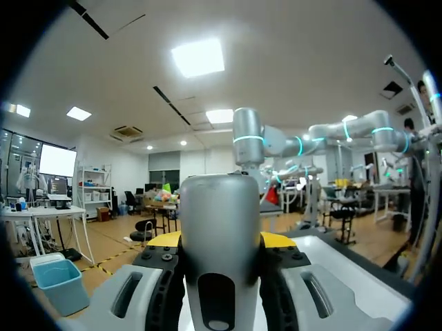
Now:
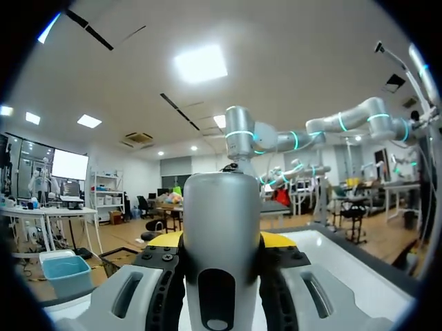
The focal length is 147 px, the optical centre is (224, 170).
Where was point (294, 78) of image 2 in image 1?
[291, 78]
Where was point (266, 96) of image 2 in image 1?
[261, 94]
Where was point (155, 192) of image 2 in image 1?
[143, 187]
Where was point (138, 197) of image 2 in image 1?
[126, 192]
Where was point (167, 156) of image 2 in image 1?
[156, 151]
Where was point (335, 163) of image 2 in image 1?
[325, 163]
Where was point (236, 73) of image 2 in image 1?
[235, 70]
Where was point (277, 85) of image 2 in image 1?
[274, 84]
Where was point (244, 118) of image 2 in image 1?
[254, 121]
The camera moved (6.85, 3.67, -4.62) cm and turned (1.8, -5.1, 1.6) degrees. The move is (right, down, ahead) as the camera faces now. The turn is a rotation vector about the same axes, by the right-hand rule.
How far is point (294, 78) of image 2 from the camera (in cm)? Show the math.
In image 1: (291, 78)
Lens distortion: too large to triangulate
Estimated depth ≈ 184.7 cm
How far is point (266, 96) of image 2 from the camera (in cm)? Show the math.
In image 1: (261, 94)
Lens distortion: too large to triangulate
Estimated depth ≈ 241.7 cm
